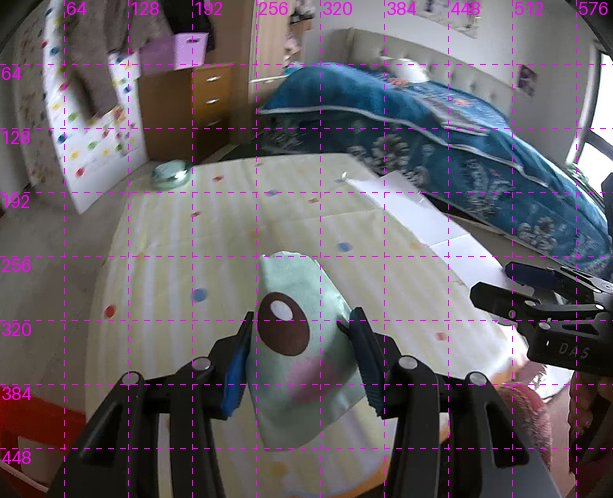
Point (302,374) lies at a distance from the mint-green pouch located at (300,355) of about 0.8 centimeters.
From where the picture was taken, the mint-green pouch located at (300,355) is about 8.9 centimeters away.
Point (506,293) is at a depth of 10.7 centimeters.
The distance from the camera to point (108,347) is 14.6 centimeters.
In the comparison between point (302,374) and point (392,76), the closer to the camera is point (302,374).
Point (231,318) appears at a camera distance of 18.9 centimeters.
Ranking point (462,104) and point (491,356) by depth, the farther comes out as point (462,104).
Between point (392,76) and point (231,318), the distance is 210.6 centimeters.
